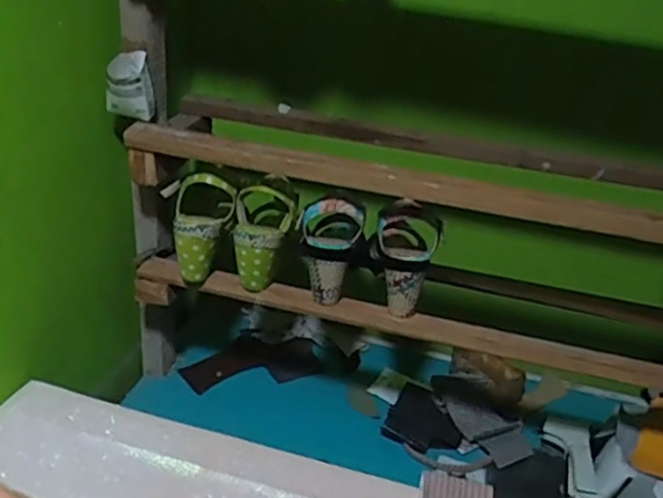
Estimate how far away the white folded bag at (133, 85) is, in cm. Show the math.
Opposite edges: (136, 50), (136, 120)
Physical size ≈ 8.9 cm
Apparent size = 120 − 50 = 70 px
Focal length ≈ 650 px
Distance from the camera = focal length × physical size / apparent size = 650 × 8.9 / 70 = 82.6 cm
